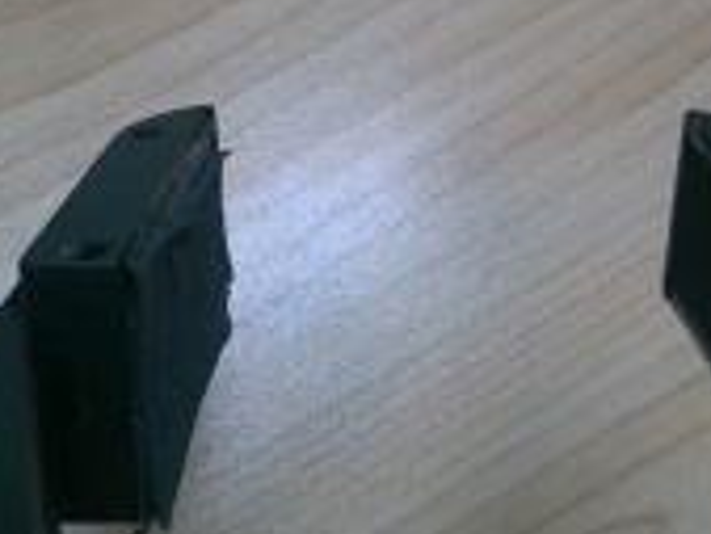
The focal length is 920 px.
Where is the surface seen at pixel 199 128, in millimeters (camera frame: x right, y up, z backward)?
(-17, 15, -98)

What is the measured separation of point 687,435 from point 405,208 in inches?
2.13

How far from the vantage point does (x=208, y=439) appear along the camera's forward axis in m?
0.121

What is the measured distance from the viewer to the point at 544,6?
164 millimetres

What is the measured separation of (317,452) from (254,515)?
11 millimetres

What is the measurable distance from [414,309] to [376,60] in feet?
0.144

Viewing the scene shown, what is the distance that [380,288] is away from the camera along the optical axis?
0.134m

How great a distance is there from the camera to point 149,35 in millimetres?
142

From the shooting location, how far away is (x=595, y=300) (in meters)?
0.142

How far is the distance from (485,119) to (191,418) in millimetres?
79

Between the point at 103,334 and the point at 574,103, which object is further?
the point at 574,103

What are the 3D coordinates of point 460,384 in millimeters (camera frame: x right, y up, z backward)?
(15, -17, -131)

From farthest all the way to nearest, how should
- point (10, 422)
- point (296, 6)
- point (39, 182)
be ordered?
1. point (296, 6)
2. point (39, 182)
3. point (10, 422)

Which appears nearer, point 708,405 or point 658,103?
point 708,405

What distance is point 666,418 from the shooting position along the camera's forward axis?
0.136 meters

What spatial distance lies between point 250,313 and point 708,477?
71 mm

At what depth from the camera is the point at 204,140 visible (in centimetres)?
9.7

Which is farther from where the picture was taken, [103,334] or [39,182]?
[39,182]

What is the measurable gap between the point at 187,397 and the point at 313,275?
0.140 feet

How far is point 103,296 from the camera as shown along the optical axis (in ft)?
0.246

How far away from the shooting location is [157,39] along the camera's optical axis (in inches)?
5.61

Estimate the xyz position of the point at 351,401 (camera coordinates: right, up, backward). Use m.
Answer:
(0.000, -0.018, -0.127)

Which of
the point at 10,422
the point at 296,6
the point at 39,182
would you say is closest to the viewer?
the point at 10,422
